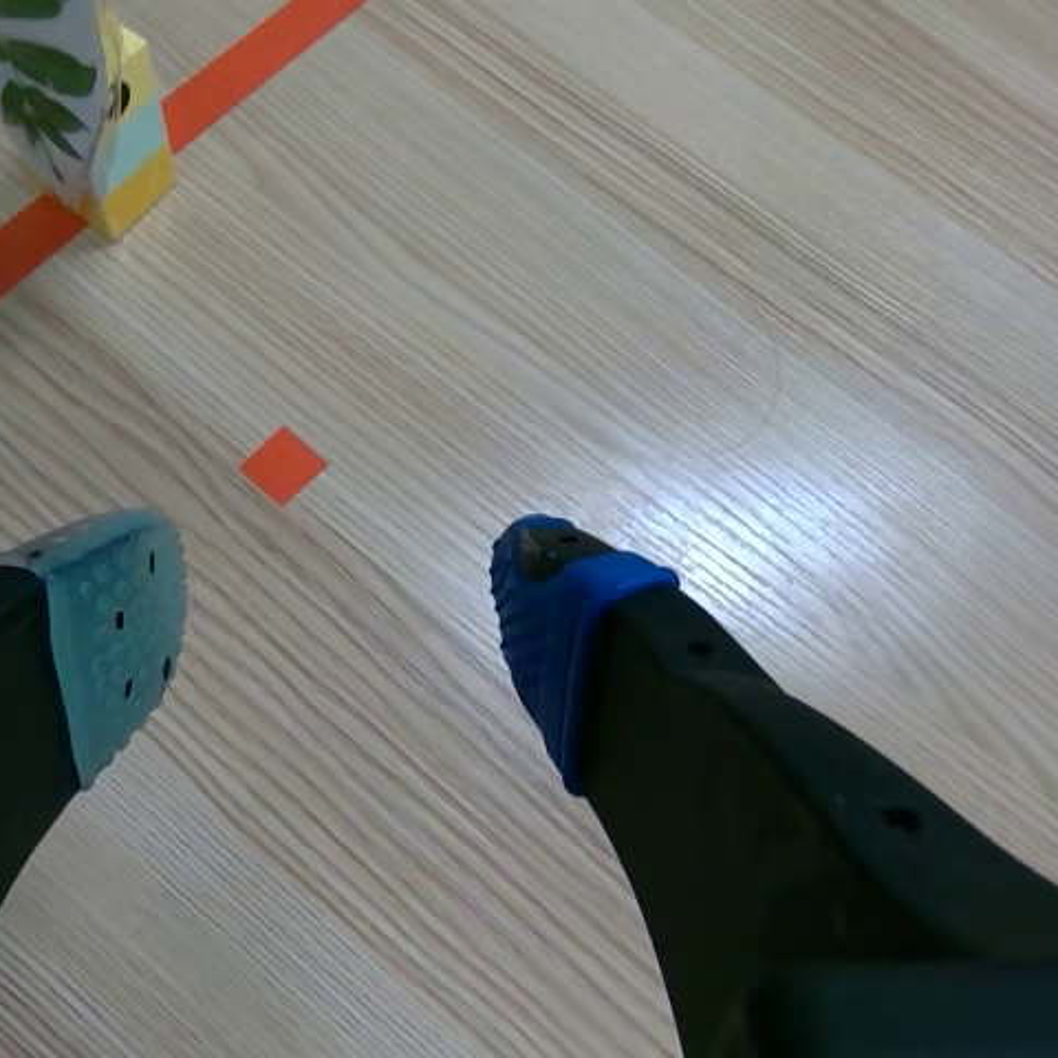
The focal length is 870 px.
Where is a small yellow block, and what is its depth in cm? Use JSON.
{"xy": [124, 208], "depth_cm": 27.8}
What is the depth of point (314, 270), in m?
0.29
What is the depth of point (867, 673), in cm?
27.3
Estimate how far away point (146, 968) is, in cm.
22.4
